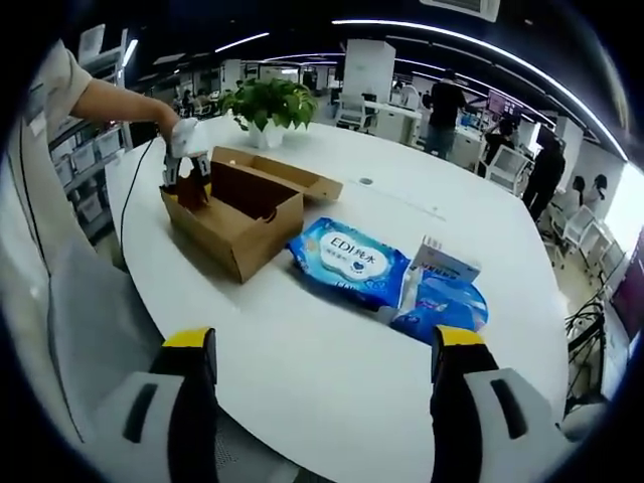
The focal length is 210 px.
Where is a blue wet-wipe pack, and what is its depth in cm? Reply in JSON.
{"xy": [332, 252], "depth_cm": 32.1}
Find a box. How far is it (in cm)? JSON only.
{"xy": [441, 261], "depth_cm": 30.5}
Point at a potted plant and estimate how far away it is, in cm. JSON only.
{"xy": [265, 108], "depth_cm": 62.9}
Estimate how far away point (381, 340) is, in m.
0.251
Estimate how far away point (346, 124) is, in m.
3.113
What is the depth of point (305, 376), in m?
0.211
